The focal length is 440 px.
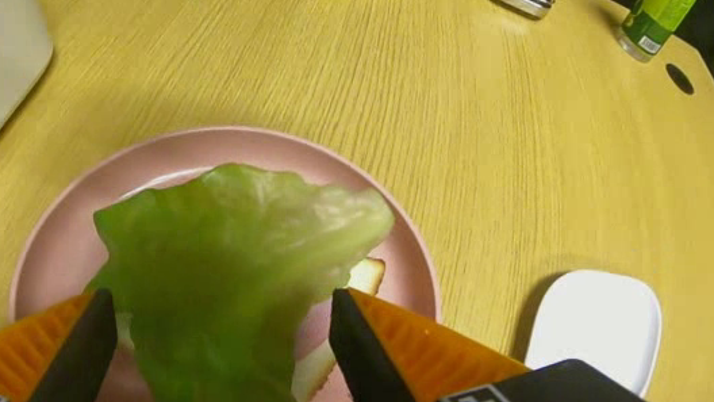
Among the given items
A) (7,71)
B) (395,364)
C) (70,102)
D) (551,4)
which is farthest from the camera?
(551,4)

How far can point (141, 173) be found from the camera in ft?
0.696

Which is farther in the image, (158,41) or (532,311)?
(158,41)

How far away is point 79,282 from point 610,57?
56.3cm

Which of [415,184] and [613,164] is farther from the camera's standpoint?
[613,164]

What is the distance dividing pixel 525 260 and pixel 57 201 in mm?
277

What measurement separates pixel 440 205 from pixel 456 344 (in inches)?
6.71

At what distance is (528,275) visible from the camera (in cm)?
27.5

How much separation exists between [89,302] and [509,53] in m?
0.405

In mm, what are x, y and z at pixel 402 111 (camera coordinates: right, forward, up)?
(34, 316, 72)

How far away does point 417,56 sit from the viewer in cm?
35.2

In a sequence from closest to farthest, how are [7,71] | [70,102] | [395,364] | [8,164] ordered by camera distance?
[395,364] → [7,71] → [8,164] → [70,102]

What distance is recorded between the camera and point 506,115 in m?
0.342

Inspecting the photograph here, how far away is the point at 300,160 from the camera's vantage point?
0.796 ft

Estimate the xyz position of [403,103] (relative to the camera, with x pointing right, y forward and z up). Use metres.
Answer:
(0.036, 0.320, 0.080)

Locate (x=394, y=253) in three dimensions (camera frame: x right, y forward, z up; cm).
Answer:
(2.0, 23.3, -3.2)

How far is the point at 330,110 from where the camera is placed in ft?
0.984

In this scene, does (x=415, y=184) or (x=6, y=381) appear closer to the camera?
(x=6, y=381)

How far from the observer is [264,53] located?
0.313 metres

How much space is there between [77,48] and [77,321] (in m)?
0.275

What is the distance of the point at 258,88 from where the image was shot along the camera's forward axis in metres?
0.294

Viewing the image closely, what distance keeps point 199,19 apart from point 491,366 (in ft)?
1.129

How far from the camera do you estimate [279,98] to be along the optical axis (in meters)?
0.295
